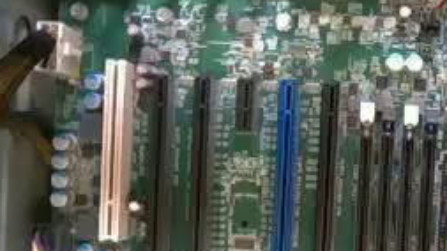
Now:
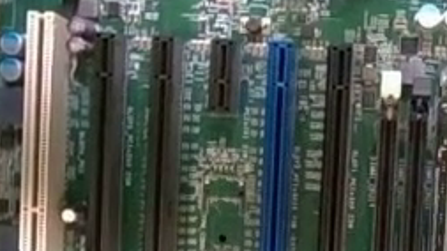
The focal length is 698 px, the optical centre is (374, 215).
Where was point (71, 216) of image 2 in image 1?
[135, 207]
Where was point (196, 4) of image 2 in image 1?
[226, 52]
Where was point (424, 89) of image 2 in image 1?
[390, 115]
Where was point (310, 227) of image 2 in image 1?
[309, 215]
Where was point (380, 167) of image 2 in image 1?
[360, 171]
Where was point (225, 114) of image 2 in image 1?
[247, 132]
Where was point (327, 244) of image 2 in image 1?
[322, 228]
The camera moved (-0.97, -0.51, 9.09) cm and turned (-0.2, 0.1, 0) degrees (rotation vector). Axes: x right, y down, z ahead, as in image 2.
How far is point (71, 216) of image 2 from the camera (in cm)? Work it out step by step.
In image 1: (135, 207)
Lens distortion: small
Corrected for the turn = (135, 207) rotated by (0.2, -0.1, 0) degrees = (134, 205)
Shift in x = 134 − 71 = 63 px
Pixels from centre = 134 − 374 = -240 px
Depth = (focal length × move right − pixels from centre × move ahead) / shift = (698 × (-0.97) − (-240) × 9.09) / 63 = (-677.06 − (-2181.6)) / 63 = 1504.54 / 63 = 23.9 cm
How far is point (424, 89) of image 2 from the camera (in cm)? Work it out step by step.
In image 1: (390, 115)
Lens distortion: small
Corrected for the turn = (390, 115) rotated by (0.2, -0.1, 0) degrees = (389, 113)
Shift in x = 389 − 424 = -35 px
Pixels from centre = 389 − 374 = 15 px
Depth = (focal length × move right − pixels from centre × move ahead) / shift = (698 × (-0.97) − 15 × 9.09) / (-35) = (-677.06 − 136.35) / (-35) = -813.41 / (-35) = 23.2 cm
